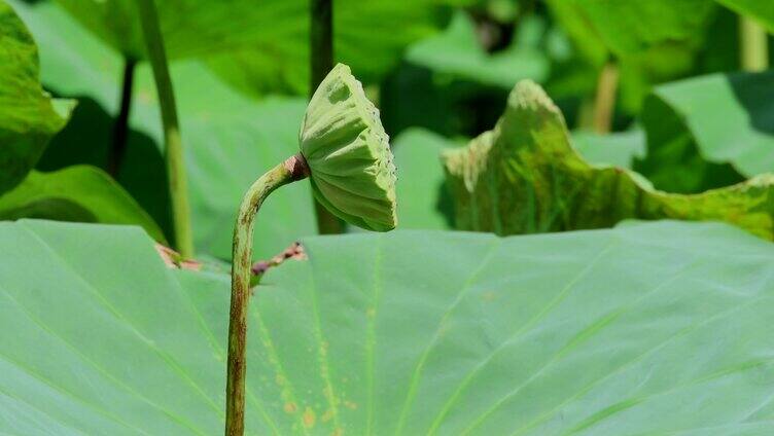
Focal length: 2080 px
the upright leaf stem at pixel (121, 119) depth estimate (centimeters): 163.5
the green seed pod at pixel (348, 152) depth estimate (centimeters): 106.0
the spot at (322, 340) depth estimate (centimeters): 124.4
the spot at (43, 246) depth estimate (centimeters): 124.2
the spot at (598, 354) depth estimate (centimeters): 121.4
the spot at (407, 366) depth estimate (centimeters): 123.1
